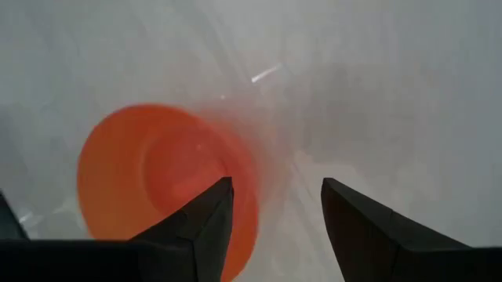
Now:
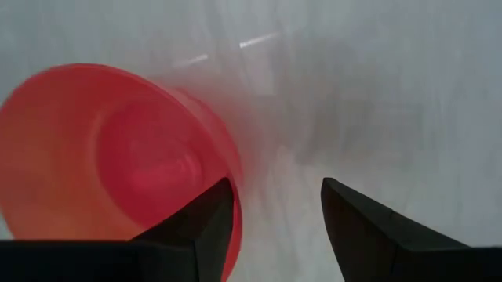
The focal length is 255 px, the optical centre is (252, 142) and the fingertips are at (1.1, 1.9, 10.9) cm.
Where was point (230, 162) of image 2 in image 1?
[247, 169]
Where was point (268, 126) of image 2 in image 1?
[278, 135]
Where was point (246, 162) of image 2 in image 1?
[262, 168]
